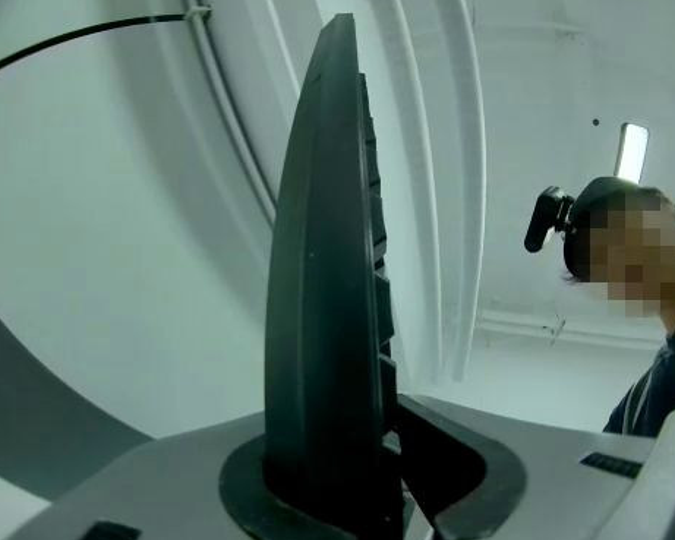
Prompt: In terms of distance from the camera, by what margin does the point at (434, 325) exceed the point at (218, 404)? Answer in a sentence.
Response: The point at (434, 325) sits deeper in the scene than the point at (218, 404), by 0.72 metres.

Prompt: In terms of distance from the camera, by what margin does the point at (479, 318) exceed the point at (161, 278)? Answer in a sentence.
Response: The point at (479, 318) sits deeper in the scene than the point at (161, 278), by 1.48 metres.

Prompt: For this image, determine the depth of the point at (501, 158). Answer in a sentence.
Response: Looking through the camera, the point at (501, 158) is about 1.44 metres away.

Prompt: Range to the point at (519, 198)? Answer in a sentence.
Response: The distance from the camera to the point at (519, 198) is 1.52 metres.

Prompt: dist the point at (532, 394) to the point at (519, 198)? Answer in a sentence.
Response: The estimated distance from the point at (519, 198) to the point at (532, 394) is 1.77 metres.

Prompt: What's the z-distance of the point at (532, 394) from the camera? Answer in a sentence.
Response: The scene depth at the point at (532, 394) is 1.32 metres.

